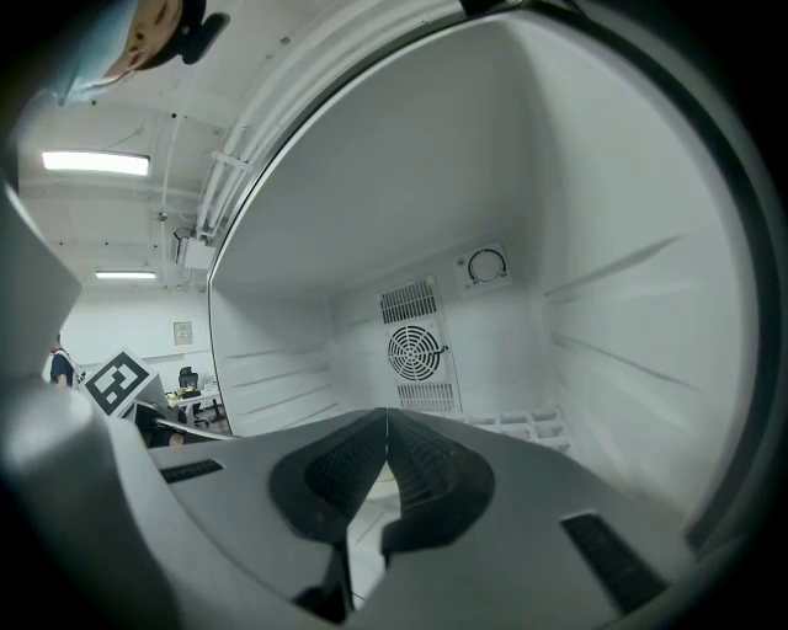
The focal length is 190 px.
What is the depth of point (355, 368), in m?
0.329
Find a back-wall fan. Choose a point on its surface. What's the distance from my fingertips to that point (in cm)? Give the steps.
Where the fingertips would meet: at (378, 404), depth ≈ 10.7 cm
Back-wall fan: at (413, 350), depth ≈ 25.9 cm
Ahead = object depth - fingertip depth = 25.9 - 10.7 = 15.2 cm
Right of the fingertips ≈ 3.9 cm
Down from the fingertips ≈ -0.7 cm
Distance = √(ahead² + right² + down²) = √(15.2² + 3.9² + (-0.7)²) = 15.7 cm
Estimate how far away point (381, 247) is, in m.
0.215
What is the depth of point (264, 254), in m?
0.172
